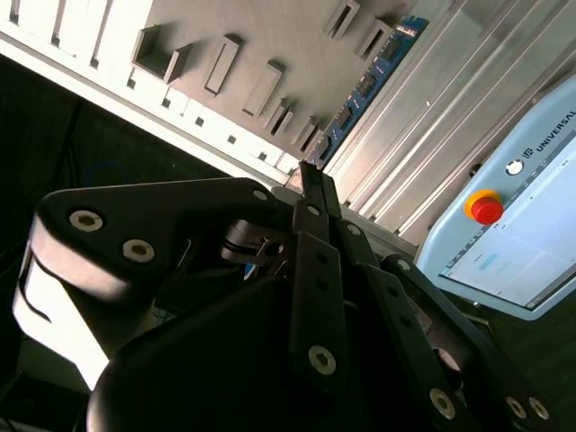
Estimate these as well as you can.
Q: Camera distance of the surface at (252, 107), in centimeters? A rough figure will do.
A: 37
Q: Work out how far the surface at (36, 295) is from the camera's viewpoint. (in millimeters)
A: 78
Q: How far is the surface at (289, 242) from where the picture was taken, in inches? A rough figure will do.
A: 4
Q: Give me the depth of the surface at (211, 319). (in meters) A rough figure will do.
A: 0.07
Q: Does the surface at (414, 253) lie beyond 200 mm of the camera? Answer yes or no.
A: Yes
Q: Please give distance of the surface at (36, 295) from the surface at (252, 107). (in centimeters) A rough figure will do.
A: 32
